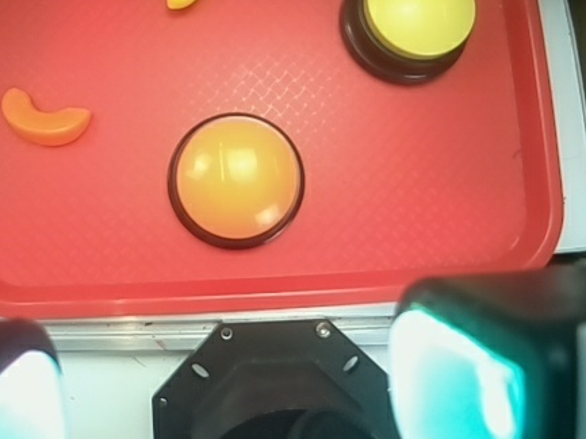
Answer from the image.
Find the depth of point (435, 264). Give it in centimeters. Number only.
31.4
Find the depth of point (122, 357). Give it in centimeters. Number only.
28.8
Find the depth of point (403, 7). Give it in centimeters. Number only.
28.2
Find the depth of point (566, 15). Give it in centimeters. Number only.
34.4
Find the depth of point (347, 258). Give it in centimeters. Number only.
30.5
